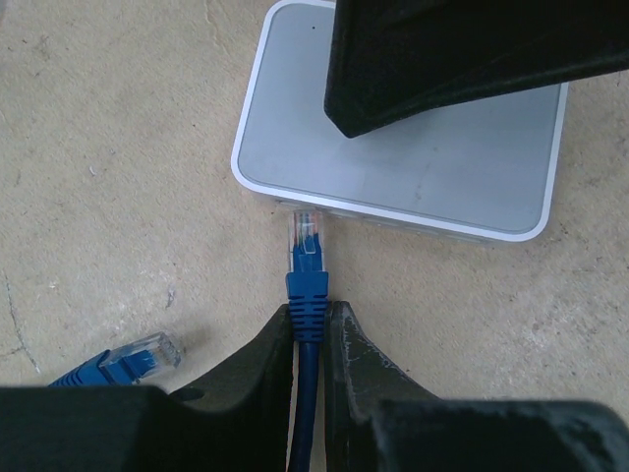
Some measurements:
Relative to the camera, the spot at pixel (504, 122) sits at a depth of 12.8 cm.
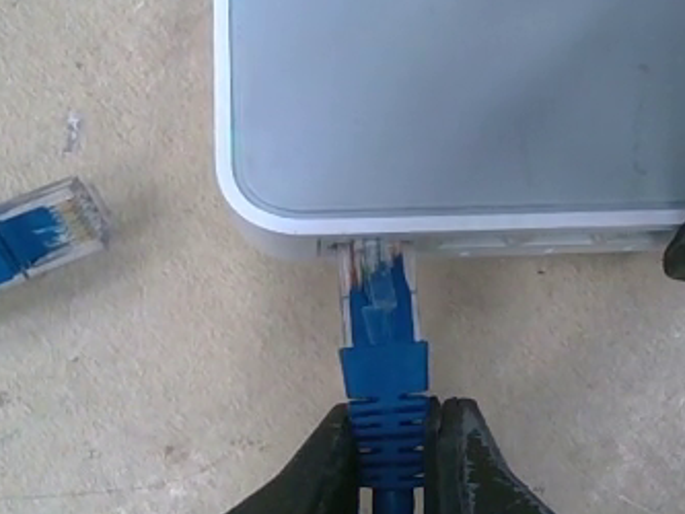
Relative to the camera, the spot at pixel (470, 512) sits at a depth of 9.7 cm.
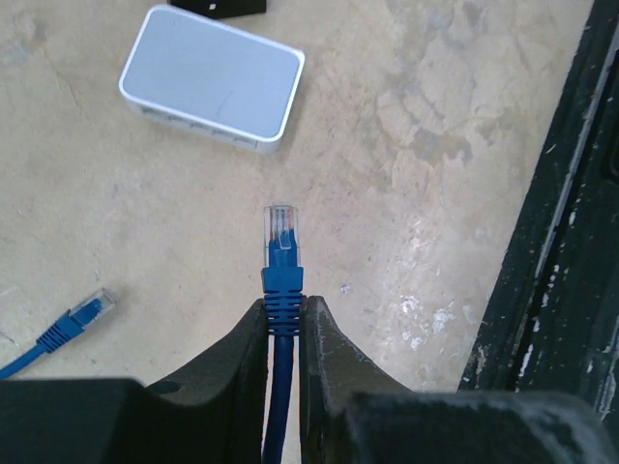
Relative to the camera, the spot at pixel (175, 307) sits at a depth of 25.3 cm.
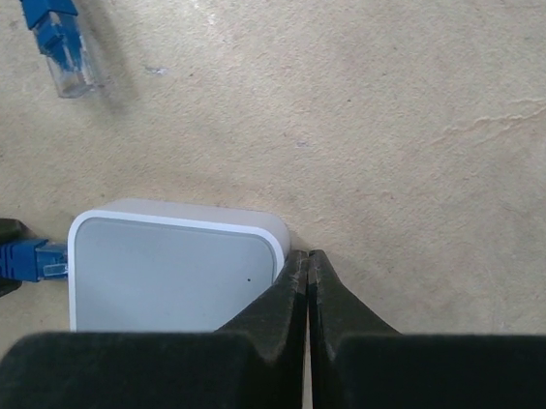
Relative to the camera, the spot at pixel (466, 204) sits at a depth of 14.1 cm.
